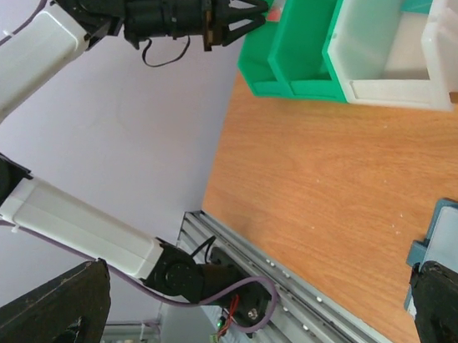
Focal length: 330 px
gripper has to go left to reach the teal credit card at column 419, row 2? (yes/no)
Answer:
no
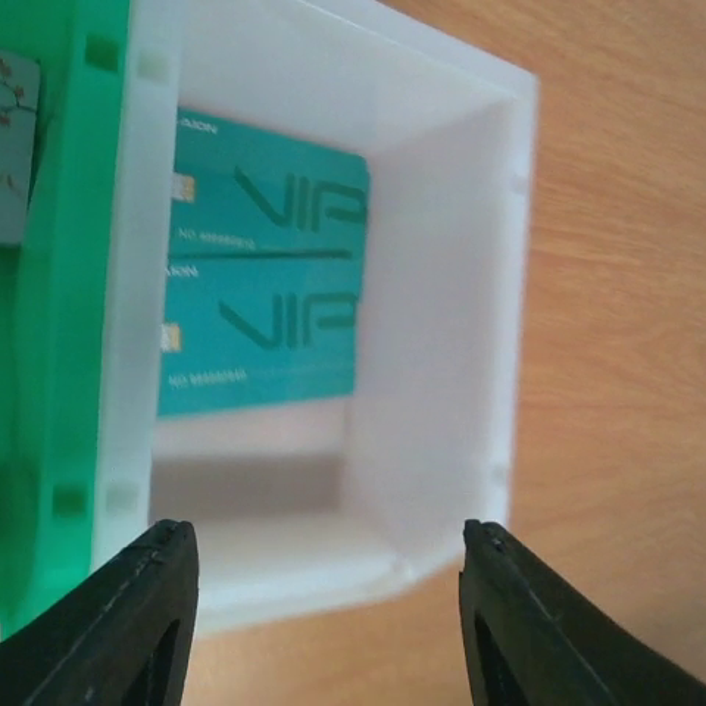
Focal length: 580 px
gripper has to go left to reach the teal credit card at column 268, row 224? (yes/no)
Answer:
yes
